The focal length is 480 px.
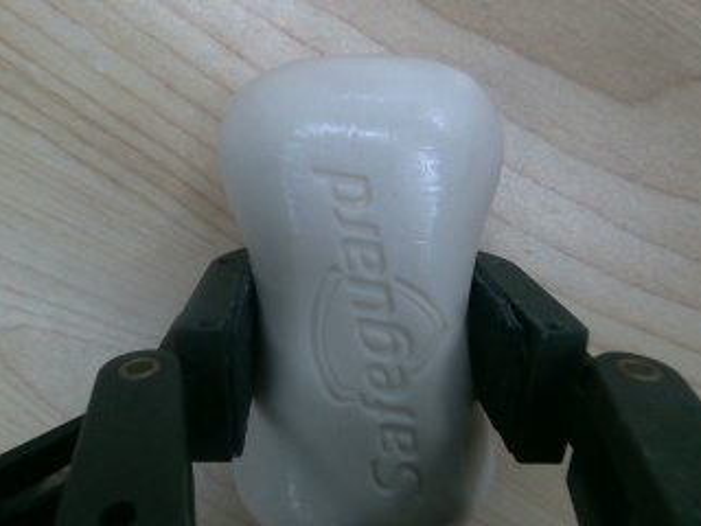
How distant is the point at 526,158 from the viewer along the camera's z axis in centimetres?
10.7

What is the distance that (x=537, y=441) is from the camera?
76 millimetres

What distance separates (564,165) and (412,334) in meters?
0.058

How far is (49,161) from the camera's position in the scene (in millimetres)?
101

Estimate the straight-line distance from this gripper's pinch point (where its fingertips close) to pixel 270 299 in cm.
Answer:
3.5

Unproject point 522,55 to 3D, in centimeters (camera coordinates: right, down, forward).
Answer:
(3.7, -4.4, 10.4)

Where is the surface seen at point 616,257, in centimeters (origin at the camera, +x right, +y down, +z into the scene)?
(6.0, -0.1, 11.0)

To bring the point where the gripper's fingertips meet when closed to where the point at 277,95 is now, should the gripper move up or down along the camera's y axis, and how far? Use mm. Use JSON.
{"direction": "up", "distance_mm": 33}

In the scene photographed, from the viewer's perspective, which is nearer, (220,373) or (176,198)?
(220,373)

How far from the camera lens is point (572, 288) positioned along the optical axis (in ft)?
0.363

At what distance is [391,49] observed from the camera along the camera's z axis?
102 millimetres

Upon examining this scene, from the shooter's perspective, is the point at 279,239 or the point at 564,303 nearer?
the point at 279,239

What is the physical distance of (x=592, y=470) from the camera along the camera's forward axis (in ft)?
0.224

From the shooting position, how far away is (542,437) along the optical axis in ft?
0.248

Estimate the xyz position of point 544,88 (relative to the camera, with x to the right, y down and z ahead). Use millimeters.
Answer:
(42, -38, 105)

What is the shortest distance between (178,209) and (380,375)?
5.9cm

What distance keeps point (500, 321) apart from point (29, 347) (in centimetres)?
10.3

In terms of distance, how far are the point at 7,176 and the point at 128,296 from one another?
0.037m

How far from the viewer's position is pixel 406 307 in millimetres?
77

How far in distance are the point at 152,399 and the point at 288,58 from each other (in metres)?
0.075

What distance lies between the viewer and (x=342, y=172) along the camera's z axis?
0.074 meters

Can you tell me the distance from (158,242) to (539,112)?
8.8 cm

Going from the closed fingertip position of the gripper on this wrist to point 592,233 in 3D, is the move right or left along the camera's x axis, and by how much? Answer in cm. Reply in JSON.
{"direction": "right", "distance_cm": 5.2}

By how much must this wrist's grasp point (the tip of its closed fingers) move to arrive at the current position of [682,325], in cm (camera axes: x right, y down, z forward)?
(7.4, 0.8, 0.0)

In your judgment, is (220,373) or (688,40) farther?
(688,40)
